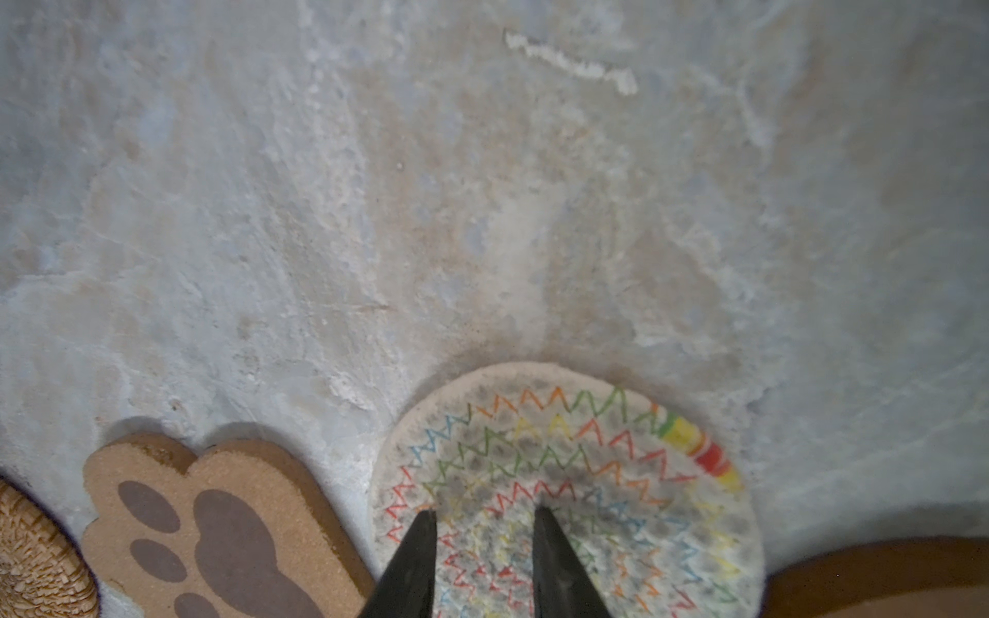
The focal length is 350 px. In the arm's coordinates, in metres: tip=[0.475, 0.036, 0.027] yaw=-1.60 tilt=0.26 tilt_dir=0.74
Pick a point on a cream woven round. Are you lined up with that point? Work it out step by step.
Cream woven round: at (567, 481)
Where the gripper would land: (484, 513)
Gap right in the image ~ 0.023 m
Gap up in the image ~ 0.014 m
Image right, in the arm's axes = (cos(yaw), sin(yaw)) = (cos(-1.60), sin(-1.60)) = (-0.029, -1.000)
Image up, in the arm's axes = (-sin(yaw), cos(yaw)) = (1.000, -0.029)
Move = gap right * image right + gap up * image up = 0.023 * (-0.029, -1.000) + 0.014 * (1.000, -0.029) = (0.013, -0.023) m
New position = tip + move = (0.475, 0.036) + (0.013, -0.023) = (0.488, 0.013) m
Length of the move = sqrt(0.013**2 + (-0.023)**2) = 0.026 m
Lined up (within 0.02 m)? 0.026 >= 0.02, so no
